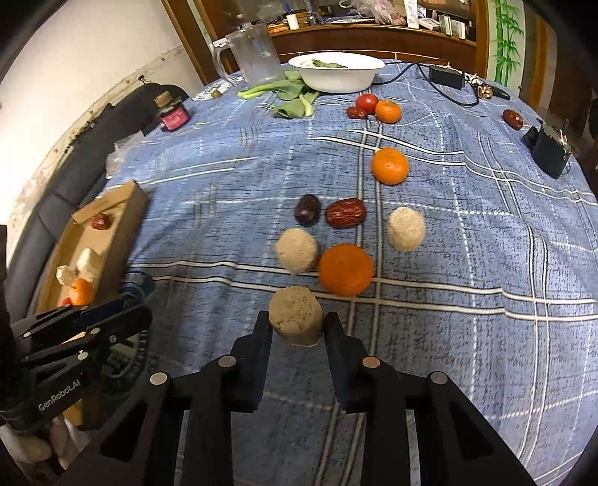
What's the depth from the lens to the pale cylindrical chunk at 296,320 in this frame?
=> It's 10.5 centimeters away.
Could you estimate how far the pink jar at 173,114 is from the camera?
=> Approximately 35.2 centimeters.
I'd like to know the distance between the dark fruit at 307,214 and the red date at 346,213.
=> About 2.9 centimeters, straight-line.
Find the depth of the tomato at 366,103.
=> Estimated at 23.0 centimeters.
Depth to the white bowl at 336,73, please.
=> 23.7 centimeters from the camera.
